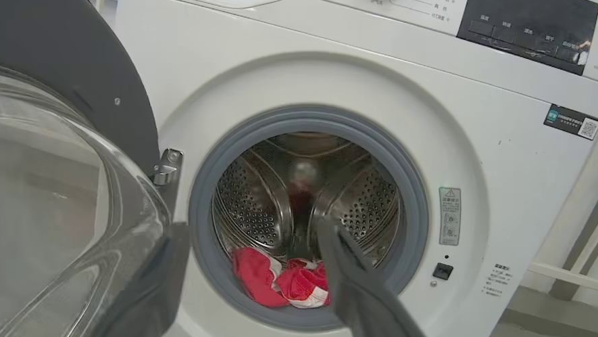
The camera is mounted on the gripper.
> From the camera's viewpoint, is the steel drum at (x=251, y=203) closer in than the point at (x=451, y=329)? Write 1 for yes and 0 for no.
0
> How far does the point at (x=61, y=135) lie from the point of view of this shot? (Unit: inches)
7.9 inches.
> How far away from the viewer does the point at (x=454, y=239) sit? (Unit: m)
0.444 metres.
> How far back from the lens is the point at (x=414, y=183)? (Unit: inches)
16.8 inches.
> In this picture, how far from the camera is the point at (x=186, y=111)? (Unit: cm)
39.7 centimetres.
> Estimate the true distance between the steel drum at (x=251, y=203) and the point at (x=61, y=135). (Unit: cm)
56.9 centimetres.
